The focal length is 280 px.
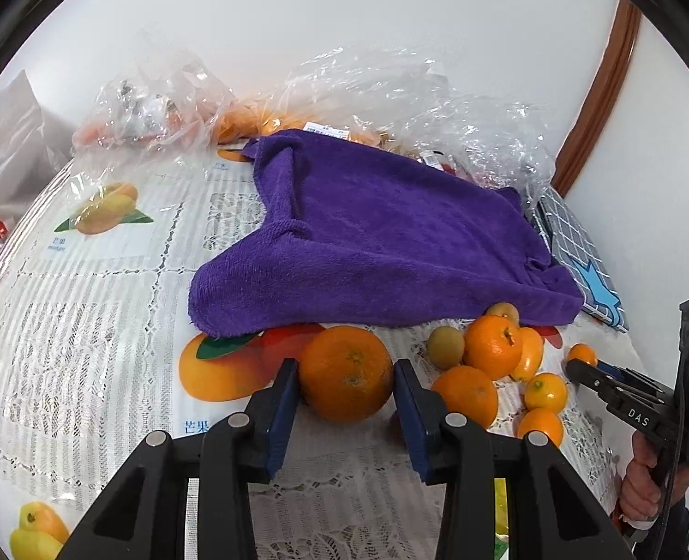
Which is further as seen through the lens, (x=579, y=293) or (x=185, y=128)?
(x=579, y=293)

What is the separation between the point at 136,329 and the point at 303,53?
405 millimetres

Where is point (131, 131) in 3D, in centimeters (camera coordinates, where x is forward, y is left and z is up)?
(18.8, 20.5, 14.7)

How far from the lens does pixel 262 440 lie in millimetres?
68

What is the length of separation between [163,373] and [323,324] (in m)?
0.09

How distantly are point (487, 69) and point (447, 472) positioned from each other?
60.6cm

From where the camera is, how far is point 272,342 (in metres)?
0.14

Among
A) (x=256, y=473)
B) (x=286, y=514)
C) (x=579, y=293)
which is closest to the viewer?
(x=256, y=473)

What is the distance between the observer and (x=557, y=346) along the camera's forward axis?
0.22m

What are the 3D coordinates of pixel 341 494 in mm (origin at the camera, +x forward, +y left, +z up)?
(95, 1, -91)

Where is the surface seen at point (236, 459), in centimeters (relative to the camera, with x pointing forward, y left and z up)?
(6.0, 2.9, -4.7)

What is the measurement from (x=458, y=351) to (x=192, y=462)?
14.4 cm

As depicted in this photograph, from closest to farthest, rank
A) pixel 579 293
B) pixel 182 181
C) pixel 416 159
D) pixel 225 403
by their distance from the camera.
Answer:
pixel 225 403 < pixel 182 181 < pixel 579 293 < pixel 416 159

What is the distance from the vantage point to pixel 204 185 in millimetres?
218

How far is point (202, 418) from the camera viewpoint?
10.0 cm

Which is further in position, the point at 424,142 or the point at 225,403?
the point at 424,142

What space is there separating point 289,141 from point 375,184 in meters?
0.12

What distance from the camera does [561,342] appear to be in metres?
0.23

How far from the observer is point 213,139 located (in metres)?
0.26

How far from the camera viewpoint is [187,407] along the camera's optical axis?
3.97 inches

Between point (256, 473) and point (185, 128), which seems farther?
point (185, 128)

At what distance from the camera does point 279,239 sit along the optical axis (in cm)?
13.7

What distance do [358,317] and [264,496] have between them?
10.8cm
